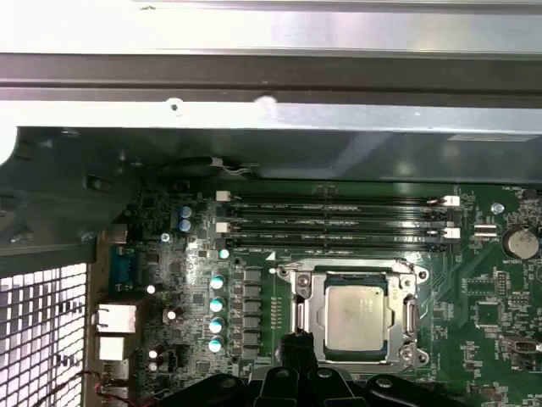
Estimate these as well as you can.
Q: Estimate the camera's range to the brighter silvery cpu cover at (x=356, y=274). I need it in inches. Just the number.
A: 8.9
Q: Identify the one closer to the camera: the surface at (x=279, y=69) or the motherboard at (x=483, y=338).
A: surface at (x=279, y=69)
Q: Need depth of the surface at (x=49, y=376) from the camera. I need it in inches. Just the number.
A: 6.5
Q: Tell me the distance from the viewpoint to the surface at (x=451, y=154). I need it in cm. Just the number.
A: 15.7
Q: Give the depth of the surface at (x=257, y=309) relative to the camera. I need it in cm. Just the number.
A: 22.3
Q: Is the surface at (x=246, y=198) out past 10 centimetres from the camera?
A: Yes
